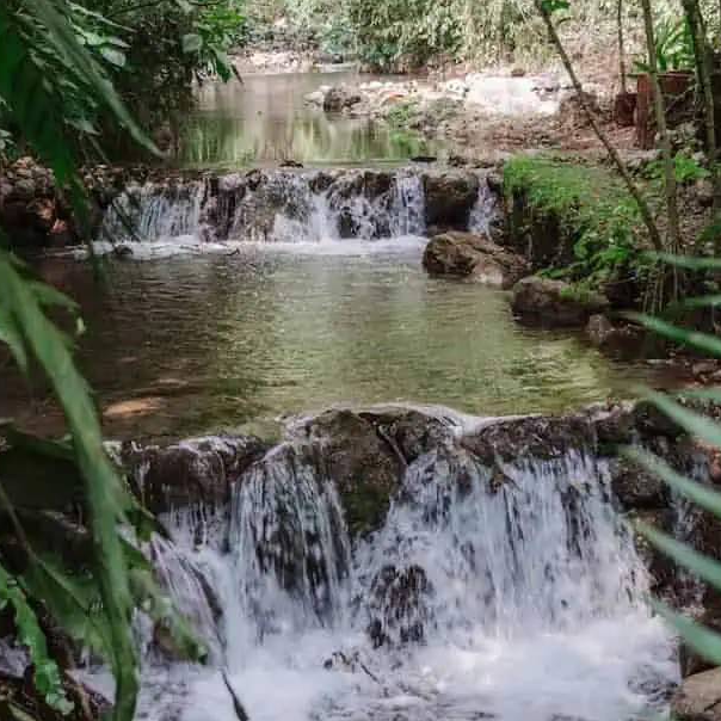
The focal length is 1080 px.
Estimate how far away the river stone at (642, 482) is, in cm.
498.8
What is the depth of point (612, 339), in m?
6.207
